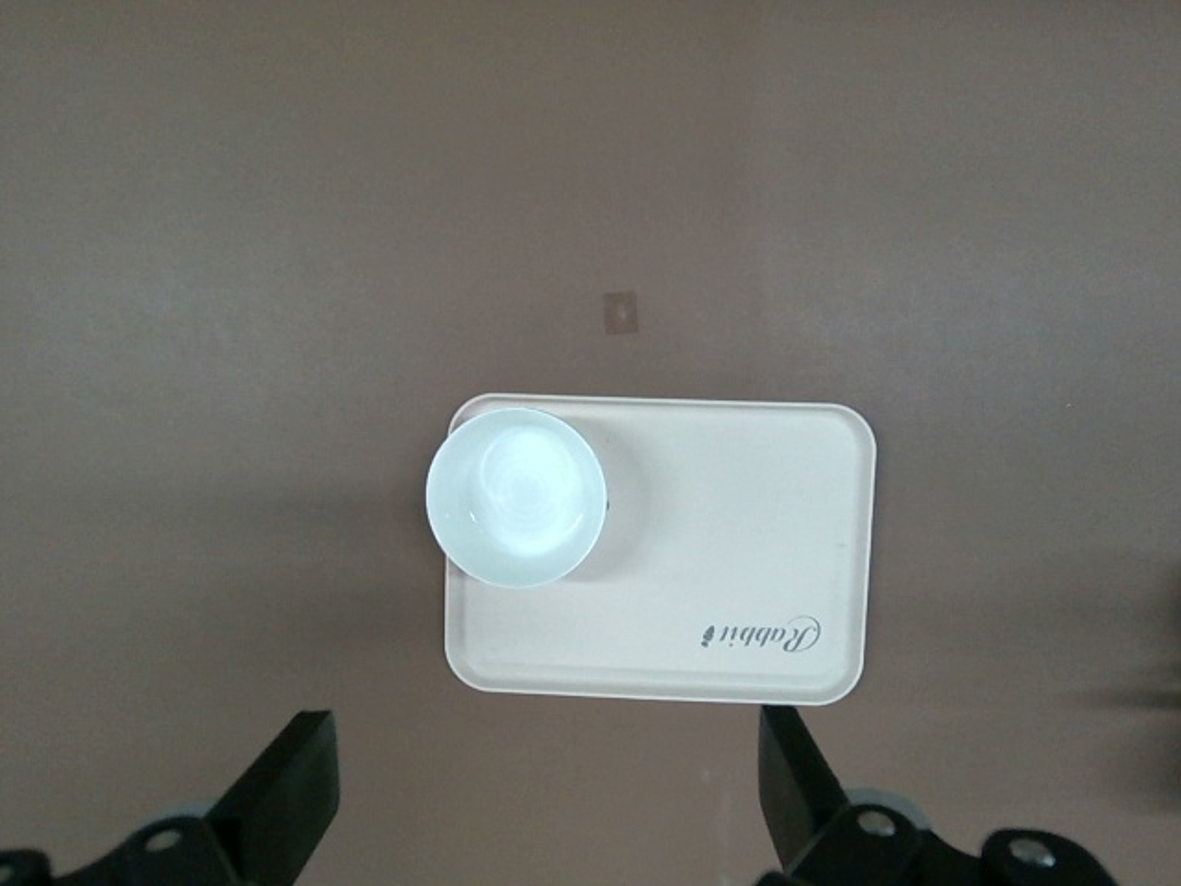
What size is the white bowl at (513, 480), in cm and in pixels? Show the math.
Actual span ≈ 12.2 cm
Edges: (516, 408), (516, 587)
Apparent span = 587 − 408 = 179 px
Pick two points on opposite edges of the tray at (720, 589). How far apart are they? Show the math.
Actual span ≈ 22.0 cm
Edges: (653, 699), (664, 402)
Apparent span = √((664 − 653)² + (699 − 402)²) = 297 px
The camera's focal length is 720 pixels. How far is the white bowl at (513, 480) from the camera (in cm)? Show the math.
Depth = focal length × actual span ÷ apparent span = 720 × 12.2 ÷ 179 = 49.1 cm
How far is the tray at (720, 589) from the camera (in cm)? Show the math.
Depth = focal length × actual span ÷ apparent span = 720 × 22.0 ÷ 297 = 53.3 cm
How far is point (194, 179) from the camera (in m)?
0.518
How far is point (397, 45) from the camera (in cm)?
50.5
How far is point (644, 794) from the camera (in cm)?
53.7
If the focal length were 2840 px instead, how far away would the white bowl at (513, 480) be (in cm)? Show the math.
Depth = focal length × actual span ÷ apparent span = 2840 × 12.2 ÷ 179 = 193.6 cm
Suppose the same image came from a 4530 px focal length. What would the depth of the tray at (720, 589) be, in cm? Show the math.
Depth = focal length × actual span ÷ apparent span = 4530 × 22.0 ÷ 297 = 335.6 cm
